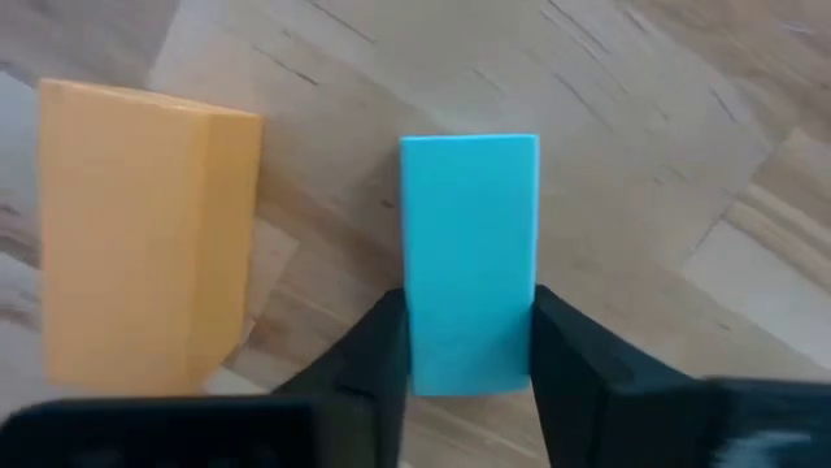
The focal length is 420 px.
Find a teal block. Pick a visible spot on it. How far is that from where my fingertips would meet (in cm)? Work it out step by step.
Where the fingertips would meet: at (464, 306), depth ≈ 10.9 cm
Teal block: at (469, 174), depth ≈ 8.7 cm
Ahead = object depth - fingertip depth = 8.7 - 10.9 = -2.2 cm
Right of the fingertips ≈ -0.1 cm
Down from the fingertips ≈ -3.1 cm
Straight-line distance = sqrt(ahead^2 + right^2 + down^2) = sqrt((-2.2)^2 + (-0.1)^2 + (-3.1)^2) = 3.8 cm
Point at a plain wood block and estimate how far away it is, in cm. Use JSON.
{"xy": [151, 155], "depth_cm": 7.4}
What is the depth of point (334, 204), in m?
0.106
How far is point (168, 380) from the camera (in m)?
0.086
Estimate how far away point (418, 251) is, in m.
0.090
